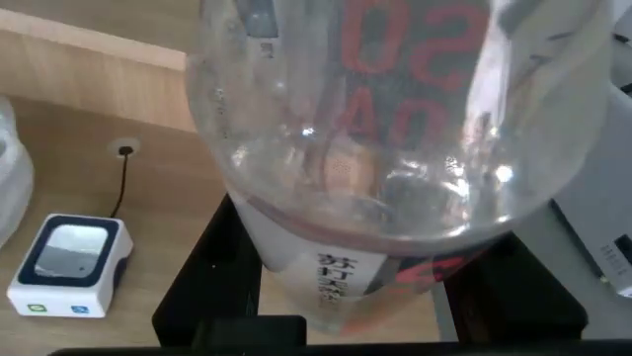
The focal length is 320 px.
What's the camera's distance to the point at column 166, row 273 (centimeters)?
The depth is 45.6 cm.
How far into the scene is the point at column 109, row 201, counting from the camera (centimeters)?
The depth is 50.4 cm.
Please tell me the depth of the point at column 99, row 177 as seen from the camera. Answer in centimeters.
Roughly 52.5 cm from the viewpoint.
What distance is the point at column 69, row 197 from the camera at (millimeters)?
489 mm from the camera.
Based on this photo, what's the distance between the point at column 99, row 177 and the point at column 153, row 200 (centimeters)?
Estimated: 9.8 cm.
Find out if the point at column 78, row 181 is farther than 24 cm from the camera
yes
